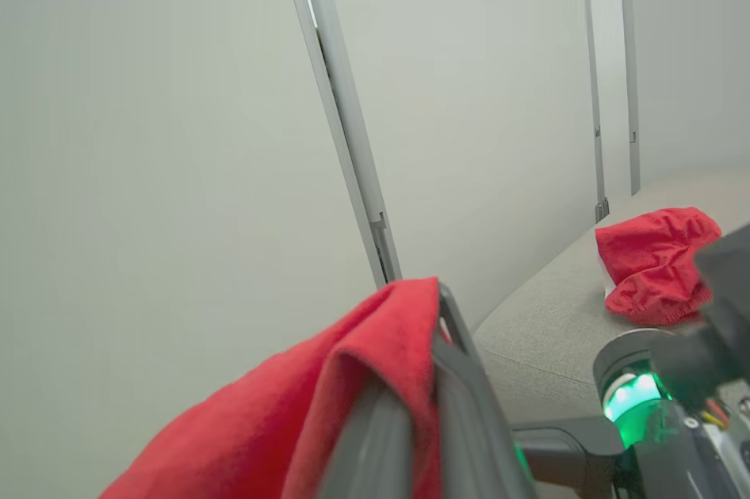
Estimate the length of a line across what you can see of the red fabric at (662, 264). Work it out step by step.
Real span: about 14.0 cm
Edges: (655, 211), (671, 323)
Apparent span = sqrt((671 - 655)^2 + (323 - 211)^2) = 113 px
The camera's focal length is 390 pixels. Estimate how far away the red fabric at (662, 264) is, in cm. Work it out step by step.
Depth = focal length * real span / apparent span = 390 * 14.0 / 113 = 48.3 cm
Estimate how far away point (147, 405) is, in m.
0.501
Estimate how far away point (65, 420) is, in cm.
43.8
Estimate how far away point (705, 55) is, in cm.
115.4
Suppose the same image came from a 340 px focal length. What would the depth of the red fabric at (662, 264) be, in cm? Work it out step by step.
Depth = focal length * real span / apparent span = 340 * 14.0 / 113 = 42.1 cm
